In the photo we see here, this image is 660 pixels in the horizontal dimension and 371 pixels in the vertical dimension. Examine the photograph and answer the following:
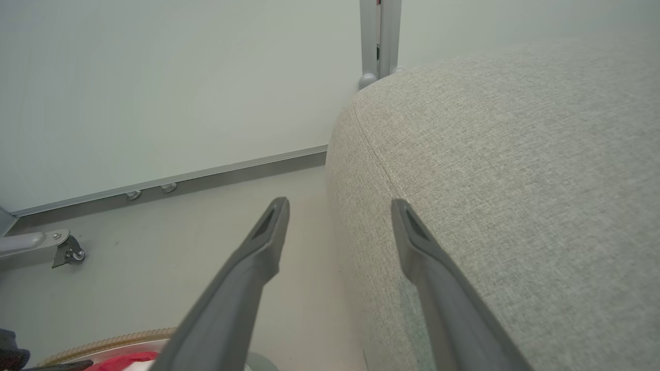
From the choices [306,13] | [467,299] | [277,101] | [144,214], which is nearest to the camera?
[467,299]

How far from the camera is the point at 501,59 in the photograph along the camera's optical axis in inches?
9.72

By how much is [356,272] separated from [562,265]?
5.37 inches

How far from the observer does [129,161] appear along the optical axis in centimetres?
60.5

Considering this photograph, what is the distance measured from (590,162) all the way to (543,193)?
36 mm

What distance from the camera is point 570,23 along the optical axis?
0.55 metres

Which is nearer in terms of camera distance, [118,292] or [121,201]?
[118,292]

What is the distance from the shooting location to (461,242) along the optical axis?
0.437 ft

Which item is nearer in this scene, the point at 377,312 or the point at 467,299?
the point at 467,299

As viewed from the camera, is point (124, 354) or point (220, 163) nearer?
point (124, 354)

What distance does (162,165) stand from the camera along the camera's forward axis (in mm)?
627

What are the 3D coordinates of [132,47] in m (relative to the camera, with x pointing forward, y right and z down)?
(0.465, -0.359, -0.253)

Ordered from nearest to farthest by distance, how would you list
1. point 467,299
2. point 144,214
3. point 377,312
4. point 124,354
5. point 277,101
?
point 467,299 < point 377,312 < point 124,354 < point 277,101 < point 144,214

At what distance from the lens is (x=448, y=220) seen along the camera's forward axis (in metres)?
0.14

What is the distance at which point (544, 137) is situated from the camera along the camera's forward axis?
156mm

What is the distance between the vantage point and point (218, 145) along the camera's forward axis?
2.025 ft

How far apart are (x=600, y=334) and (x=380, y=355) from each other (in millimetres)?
119

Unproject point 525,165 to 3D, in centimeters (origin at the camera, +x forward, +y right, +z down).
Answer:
(14.6, 11.5, -1.2)

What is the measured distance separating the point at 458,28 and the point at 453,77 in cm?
39.6

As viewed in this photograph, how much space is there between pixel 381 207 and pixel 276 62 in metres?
0.45

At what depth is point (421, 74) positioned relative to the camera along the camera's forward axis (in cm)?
26.6

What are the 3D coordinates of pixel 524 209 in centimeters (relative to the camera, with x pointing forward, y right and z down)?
(12.9, 10.2, 1.3)

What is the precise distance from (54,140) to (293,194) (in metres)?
0.55
